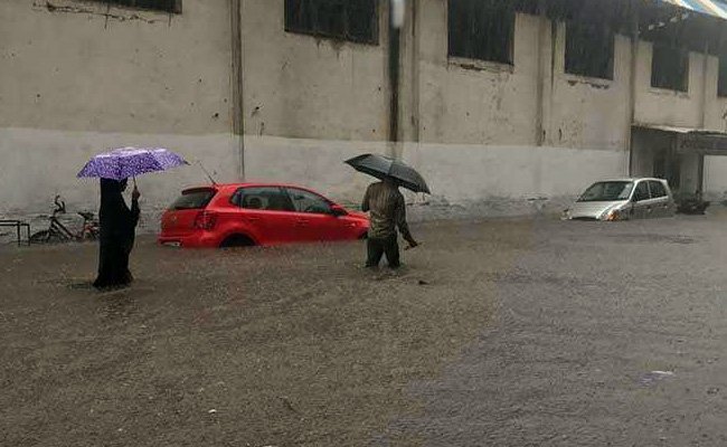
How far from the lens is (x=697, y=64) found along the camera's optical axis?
2794cm

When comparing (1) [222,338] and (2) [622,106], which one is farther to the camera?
(2) [622,106]

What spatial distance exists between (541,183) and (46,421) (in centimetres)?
1976

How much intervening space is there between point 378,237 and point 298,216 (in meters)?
2.61

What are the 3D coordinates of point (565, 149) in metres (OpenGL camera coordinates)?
(6.77, 2.50, -22.73)

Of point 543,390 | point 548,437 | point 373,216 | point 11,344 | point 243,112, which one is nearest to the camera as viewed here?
point 548,437

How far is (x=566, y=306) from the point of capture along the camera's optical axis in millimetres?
7395

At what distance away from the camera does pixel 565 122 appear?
2262 centimetres

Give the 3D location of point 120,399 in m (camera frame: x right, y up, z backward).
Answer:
(-1.61, -1.16, -4.48)

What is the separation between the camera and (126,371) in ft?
16.7

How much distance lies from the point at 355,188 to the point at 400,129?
7.02 feet

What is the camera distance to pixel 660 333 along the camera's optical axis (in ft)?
20.4

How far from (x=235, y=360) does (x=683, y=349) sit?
12.2 ft

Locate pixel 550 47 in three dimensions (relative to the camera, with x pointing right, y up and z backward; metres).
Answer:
(6.05, 5.69, -21.89)

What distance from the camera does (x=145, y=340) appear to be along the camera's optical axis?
5961mm

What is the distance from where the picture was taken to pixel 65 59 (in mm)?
13219

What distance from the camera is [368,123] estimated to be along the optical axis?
1777cm

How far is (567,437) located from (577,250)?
887 cm

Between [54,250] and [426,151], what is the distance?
1022 cm

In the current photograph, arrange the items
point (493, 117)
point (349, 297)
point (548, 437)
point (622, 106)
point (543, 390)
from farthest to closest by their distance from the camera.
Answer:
1. point (622, 106)
2. point (493, 117)
3. point (349, 297)
4. point (543, 390)
5. point (548, 437)

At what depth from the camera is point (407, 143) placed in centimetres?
1845

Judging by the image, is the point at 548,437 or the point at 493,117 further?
the point at 493,117

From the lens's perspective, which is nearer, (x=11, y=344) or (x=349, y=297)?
(x=11, y=344)
